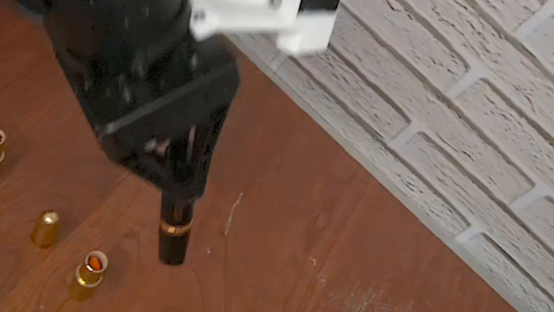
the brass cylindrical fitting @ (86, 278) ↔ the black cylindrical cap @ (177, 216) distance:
141 millimeters
